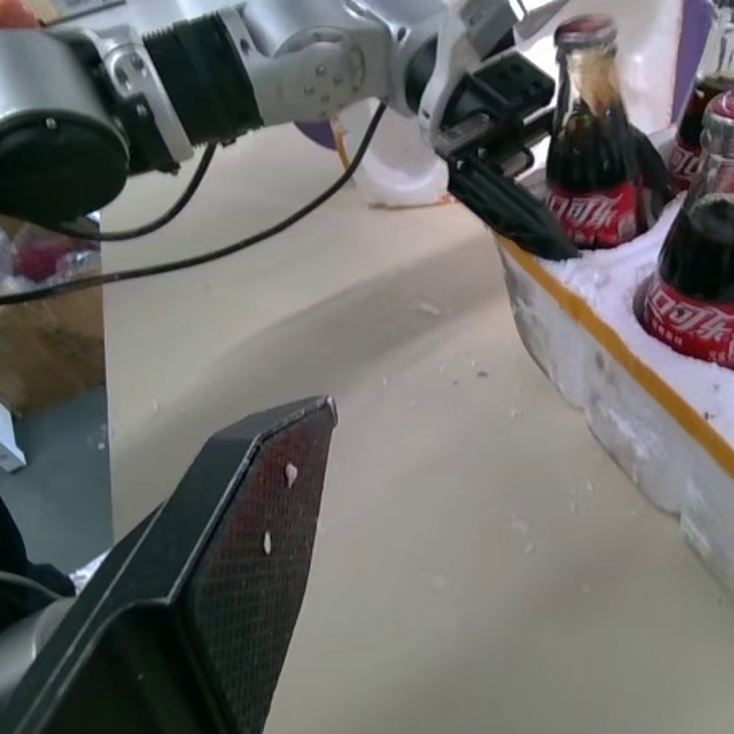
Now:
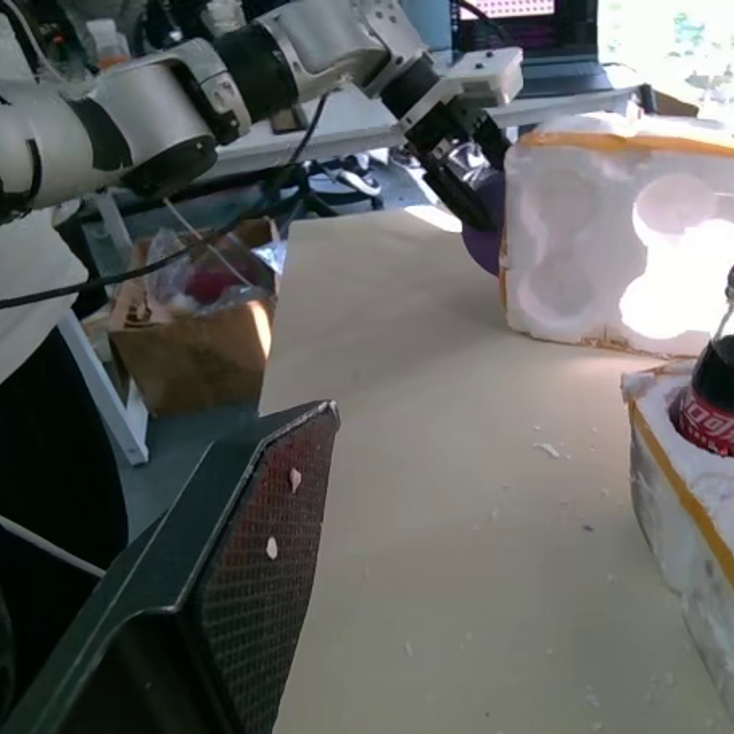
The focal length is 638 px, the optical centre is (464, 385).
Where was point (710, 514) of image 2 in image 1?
[589, 303]
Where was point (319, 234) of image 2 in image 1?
hidden
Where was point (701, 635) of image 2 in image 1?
[608, 436]
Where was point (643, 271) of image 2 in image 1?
hidden
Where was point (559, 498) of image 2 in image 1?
[447, 352]
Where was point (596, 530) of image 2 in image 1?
[490, 372]
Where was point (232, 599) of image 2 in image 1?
on the gripper
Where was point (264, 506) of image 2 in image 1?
on the gripper
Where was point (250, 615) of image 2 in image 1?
on the gripper
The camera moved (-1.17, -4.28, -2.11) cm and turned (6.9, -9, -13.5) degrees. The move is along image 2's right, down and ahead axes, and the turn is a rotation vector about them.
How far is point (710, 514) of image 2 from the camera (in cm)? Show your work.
In image 1: (589, 303)
Lens distortion: small
Without the rotation = (589, 303) rotated by (-6.9, 9, 13.5) degrees = (703, 422)
Disparity in y = 422 − 514 = -92 px
Pixels from centre = 422 − 385 = 37 px
Depth = (focal length × move down − pixels from centre × move ahead) / disparity = (638 × (-4.28) − 37 × (-2.11)) / (-92) = (-2730.64 − (-78.07)) / (-92) = -2652.57 / (-92) = 28.8 cm
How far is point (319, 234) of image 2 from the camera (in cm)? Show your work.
In image 1: hidden, so can't triangulate
Depth ≈ 80.4 cm
